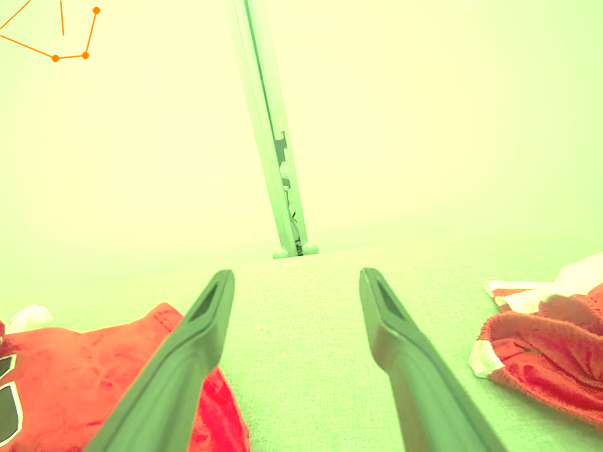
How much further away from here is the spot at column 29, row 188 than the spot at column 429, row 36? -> 134 mm
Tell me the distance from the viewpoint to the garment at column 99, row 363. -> 229 mm
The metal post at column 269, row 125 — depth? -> 655 mm
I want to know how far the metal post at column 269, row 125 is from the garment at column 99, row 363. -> 536 mm
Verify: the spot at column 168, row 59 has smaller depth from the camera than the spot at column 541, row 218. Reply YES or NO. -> YES
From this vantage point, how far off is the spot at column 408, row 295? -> 311 mm
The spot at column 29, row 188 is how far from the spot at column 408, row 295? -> 869 mm
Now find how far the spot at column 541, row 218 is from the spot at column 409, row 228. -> 288 mm
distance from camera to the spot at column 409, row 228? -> 730 mm
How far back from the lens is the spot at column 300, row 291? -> 348 mm
